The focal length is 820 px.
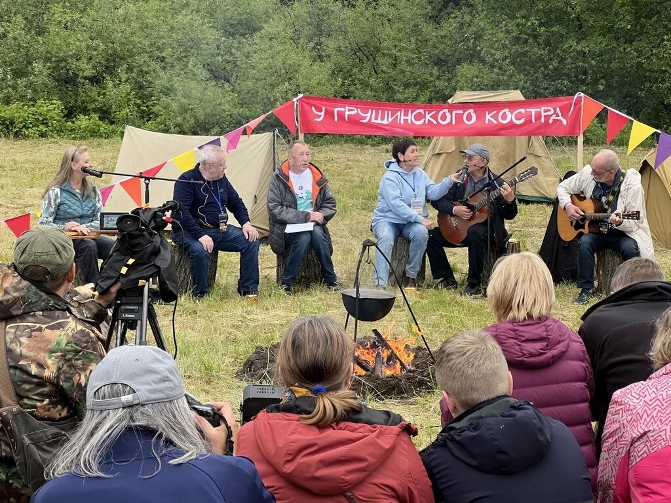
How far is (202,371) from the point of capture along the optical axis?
5277 millimetres

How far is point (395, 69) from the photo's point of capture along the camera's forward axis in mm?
22641

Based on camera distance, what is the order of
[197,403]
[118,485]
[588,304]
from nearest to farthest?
[118,485] < [197,403] < [588,304]

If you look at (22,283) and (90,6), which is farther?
(90,6)

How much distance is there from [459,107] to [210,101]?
40.8 feet

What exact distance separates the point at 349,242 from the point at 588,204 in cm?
340

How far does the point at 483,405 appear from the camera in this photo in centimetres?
235

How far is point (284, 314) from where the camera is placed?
6699 mm

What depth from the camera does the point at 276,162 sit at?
952cm

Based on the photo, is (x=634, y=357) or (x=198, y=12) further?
(x=198, y=12)

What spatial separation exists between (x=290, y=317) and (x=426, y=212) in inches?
73.7

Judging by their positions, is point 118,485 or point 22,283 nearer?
point 118,485

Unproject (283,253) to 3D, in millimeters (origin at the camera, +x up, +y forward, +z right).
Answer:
(-21, 7520, -476)

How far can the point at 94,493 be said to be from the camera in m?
1.81

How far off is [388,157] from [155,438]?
15318 millimetres

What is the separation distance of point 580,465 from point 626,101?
59.4 feet

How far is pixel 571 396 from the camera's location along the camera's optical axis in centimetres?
306

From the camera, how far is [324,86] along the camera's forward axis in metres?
21.6

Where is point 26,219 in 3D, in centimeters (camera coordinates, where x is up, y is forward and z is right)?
(28, 716, -269)

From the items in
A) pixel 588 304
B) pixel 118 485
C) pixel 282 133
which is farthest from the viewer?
pixel 282 133

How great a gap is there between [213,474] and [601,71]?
727 inches

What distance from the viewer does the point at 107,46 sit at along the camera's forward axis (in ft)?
70.7

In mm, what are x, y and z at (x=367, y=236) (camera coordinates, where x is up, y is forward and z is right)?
(190, 10141, 392)
